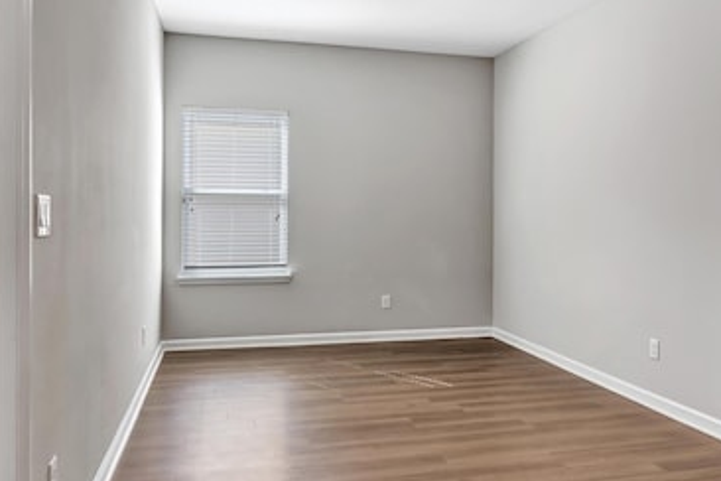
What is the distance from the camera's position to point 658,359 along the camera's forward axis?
12.7ft

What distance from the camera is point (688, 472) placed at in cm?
294

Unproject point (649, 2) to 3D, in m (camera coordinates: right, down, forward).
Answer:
(1.80, -1.48, 3.84)

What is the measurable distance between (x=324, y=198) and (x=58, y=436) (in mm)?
3995

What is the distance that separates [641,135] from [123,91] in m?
3.07

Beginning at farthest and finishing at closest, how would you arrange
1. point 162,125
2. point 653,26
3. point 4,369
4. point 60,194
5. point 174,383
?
point 162,125 > point 174,383 > point 653,26 > point 60,194 > point 4,369

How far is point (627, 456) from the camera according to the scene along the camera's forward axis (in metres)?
3.15

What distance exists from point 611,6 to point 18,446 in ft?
13.8

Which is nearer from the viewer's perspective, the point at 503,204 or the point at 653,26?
the point at 653,26

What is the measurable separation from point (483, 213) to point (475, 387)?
2249 millimetres

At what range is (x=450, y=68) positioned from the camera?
20.2ft

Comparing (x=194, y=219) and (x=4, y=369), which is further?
(x=194, y=219)

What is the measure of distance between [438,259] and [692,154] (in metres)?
2.96

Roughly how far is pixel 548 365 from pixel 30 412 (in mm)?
4085

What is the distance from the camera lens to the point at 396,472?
9.86 ft

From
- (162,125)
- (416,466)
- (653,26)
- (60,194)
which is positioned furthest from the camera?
(162,125)

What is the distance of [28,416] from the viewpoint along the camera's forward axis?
1736mm

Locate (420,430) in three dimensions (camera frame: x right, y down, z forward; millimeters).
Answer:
(336, 1038, 3570)

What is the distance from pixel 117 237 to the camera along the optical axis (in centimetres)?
323

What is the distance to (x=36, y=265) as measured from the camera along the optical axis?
1.82 metres

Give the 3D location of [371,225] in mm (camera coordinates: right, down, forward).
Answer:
(110, -144, 6028)

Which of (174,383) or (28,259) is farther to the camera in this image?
(174,383)

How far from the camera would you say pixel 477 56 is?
6.18 meters
